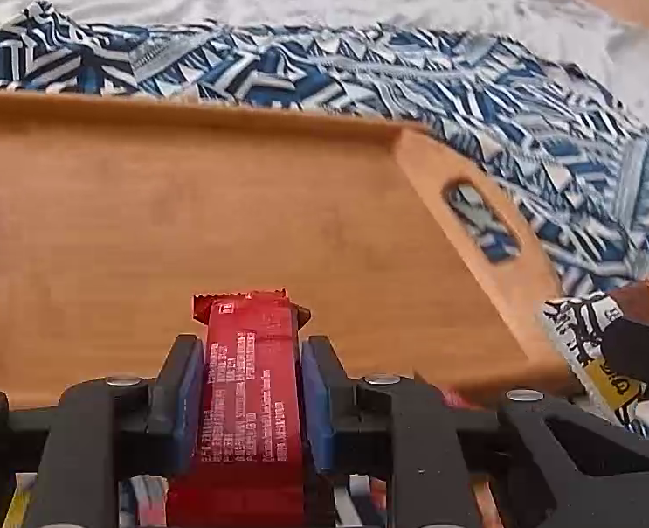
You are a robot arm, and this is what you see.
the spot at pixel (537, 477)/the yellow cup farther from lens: not found
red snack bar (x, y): (248, 386)
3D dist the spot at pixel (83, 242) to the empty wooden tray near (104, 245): 1 centimeter
